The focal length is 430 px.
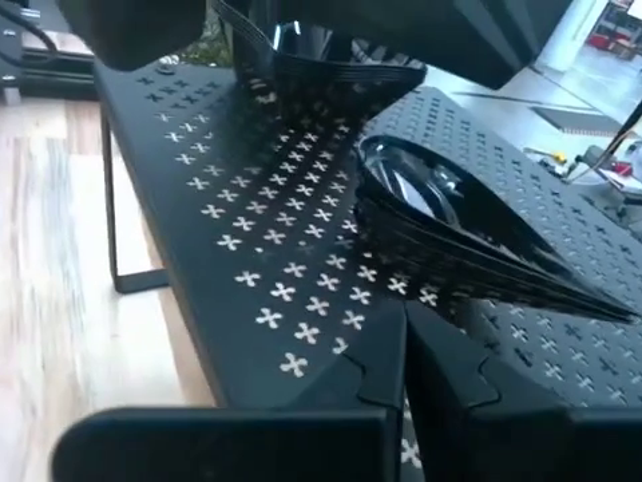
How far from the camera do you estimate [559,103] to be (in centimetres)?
328.0

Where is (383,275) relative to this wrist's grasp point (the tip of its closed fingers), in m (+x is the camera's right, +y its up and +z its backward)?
(0.001, 0.007, -0.044)

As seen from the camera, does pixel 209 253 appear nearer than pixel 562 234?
Yes

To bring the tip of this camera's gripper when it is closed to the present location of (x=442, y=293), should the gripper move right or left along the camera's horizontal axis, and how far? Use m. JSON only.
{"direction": "right", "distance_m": 0.022}

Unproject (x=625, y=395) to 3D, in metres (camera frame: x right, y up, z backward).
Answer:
(0.101, -0.052, -0.134)

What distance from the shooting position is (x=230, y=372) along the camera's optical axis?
11.1 cm

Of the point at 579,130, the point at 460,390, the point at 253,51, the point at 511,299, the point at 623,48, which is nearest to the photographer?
the point at 460,390

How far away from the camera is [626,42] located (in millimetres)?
3373

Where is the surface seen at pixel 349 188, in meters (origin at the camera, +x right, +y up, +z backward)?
(0.013, 0.023, -0.191)

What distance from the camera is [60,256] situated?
32.3 cm

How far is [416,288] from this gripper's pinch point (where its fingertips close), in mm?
44

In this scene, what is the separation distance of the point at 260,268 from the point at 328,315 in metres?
0.027

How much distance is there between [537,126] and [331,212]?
3.324 m

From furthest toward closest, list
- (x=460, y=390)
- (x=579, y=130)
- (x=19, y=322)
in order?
(x=579, y=130)
(x=19, y=322)
(x=460, y=390)

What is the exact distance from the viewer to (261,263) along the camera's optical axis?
0.143 meters

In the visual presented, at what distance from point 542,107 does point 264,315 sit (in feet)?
11.937

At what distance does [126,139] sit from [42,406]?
0.525 feet

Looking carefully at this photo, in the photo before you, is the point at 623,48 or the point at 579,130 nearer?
the point at 579,130

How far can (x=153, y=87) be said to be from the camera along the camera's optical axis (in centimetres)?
21.5

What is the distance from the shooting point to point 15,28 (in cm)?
48.7

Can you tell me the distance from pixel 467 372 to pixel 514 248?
9.9 centimetres

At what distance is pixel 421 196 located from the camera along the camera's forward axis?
15.7cm

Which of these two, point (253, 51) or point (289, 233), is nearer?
point (289, 233)

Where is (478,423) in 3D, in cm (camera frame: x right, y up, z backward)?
(2.0, -2.4, -5.4)

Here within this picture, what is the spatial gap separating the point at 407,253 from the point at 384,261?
0.033 ft

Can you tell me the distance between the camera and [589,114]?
10.564ft

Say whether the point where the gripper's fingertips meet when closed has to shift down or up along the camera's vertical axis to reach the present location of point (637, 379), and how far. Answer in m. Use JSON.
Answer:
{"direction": "down", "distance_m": 0.030}
